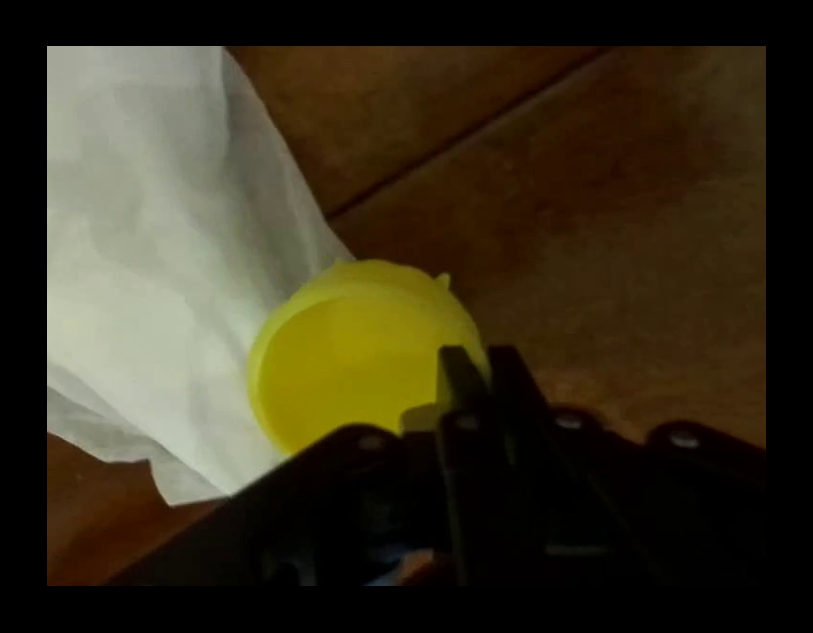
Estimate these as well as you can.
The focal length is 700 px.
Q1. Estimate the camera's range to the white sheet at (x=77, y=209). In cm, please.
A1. 16.0cm

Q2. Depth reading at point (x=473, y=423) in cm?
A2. 12.8cm

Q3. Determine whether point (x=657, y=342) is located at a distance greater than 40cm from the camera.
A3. no

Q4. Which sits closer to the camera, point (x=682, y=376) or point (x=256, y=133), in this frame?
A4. point (x=256, y=133)

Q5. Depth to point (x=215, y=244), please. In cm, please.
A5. 16.2cm

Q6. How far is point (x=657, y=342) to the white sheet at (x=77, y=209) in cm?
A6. 16.0cm

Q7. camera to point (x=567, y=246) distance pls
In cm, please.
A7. 19.5cm

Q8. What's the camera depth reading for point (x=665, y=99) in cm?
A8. 17.0cm

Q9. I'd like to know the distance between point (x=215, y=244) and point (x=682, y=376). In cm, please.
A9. 13.9cm

